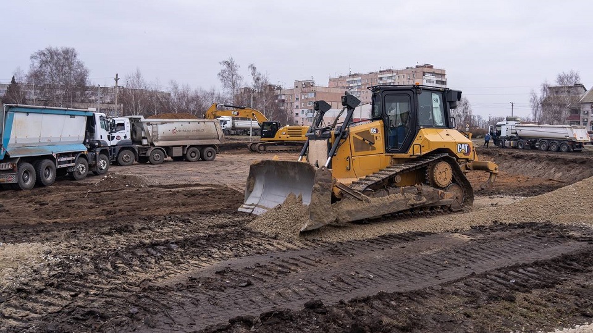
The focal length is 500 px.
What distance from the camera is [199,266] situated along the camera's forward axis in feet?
21.7

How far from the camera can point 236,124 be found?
170 feet

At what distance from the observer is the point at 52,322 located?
473 cm

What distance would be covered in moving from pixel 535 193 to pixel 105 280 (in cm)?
1279

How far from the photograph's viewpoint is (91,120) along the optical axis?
1992 cm

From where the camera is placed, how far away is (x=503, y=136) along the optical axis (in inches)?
1715

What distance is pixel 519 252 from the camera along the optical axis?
7449mm

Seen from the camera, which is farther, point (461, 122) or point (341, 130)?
point (461, 122)

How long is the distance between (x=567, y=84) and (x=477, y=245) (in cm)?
8054

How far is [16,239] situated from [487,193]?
12.0 meters

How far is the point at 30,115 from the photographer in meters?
15.7

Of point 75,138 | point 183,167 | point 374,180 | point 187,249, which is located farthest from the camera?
point 183,167

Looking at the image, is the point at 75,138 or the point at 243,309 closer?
the point at 243,309

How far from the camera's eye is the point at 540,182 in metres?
18.9

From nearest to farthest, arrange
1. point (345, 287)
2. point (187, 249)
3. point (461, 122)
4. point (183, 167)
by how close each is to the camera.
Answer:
1. point (345, 287)
2. point (187, 249)
3. point (183, 167)
4. point (461, 122)

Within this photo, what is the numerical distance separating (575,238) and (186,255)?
6329 mm

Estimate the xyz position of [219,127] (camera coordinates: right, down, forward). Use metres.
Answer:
(-4.25, -2.15, 27.70)

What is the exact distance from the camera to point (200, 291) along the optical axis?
5.57m

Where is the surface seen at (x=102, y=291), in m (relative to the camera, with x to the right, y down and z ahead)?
(-2.17, 1.40, 5.61)

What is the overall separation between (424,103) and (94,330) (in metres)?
7.69

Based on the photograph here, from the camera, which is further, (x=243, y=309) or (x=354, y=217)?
(x=354, y=217)

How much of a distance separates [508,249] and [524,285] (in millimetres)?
1791

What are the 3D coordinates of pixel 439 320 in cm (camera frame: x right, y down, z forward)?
(136, 147, 477)
